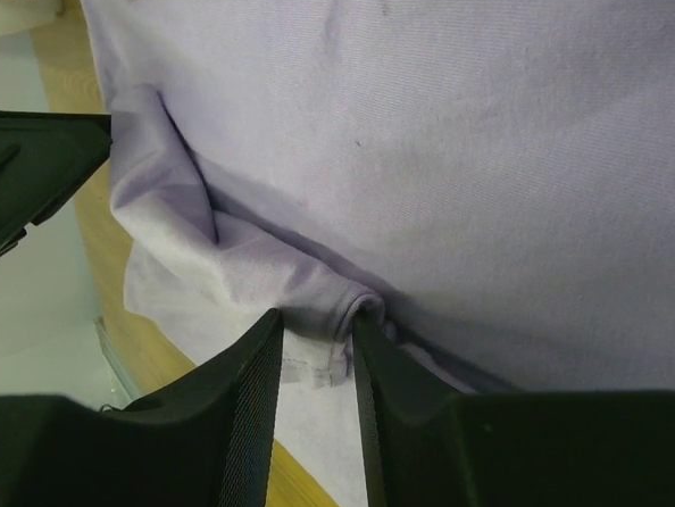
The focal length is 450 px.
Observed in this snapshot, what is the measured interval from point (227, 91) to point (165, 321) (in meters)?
0.186

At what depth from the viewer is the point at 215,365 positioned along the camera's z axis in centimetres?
9.7

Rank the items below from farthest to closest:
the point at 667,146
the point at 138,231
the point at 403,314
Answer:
the point at 138,231
the point at 403,314
the point at 667,146

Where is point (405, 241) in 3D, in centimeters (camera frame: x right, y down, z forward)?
(2.1, -0.4, 13.8)

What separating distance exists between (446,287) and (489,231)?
0.023 m

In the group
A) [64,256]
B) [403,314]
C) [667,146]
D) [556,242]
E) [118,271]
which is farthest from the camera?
[64,256]

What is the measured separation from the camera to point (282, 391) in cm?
23.1

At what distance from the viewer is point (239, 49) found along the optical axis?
0.163m

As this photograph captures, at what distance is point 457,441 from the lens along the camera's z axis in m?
0.037

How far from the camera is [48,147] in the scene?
0.618ft

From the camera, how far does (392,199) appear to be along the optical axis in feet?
0.448

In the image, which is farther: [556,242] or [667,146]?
[556,242]

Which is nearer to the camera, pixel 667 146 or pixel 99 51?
pixel 667 146

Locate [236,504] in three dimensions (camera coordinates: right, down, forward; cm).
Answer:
(-1.8, 4.6, 8.0)

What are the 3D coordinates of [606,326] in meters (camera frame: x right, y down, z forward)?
(0.059, 0.016, 0.099)

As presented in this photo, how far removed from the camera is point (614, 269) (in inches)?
3.72

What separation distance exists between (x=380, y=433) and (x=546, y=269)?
0.206ft

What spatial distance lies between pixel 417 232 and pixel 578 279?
46mm

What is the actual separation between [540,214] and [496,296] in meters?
0.026

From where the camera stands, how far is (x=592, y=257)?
9.7 cm

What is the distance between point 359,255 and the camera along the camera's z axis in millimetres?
156

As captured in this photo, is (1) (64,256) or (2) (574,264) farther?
(1) (64,256)

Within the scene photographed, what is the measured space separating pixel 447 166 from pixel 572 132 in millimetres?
32
